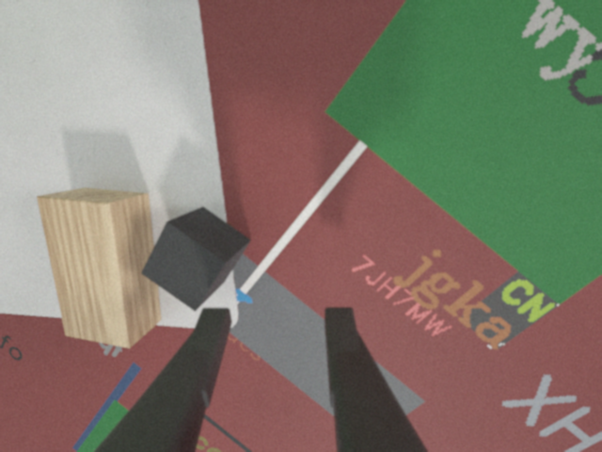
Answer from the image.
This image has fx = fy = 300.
- point (413, 82) vs point (304, 330) closest: point (413, 82)
- Euclidean distance the block @ (102, 263) to point (417, 324): 0.131 meters
- point (417, 324) distance to camera: 0.126 meters
- the block @ (102, 263) z-depth: 0.121 meters
- depth at point (584, 305): 0.110 meters
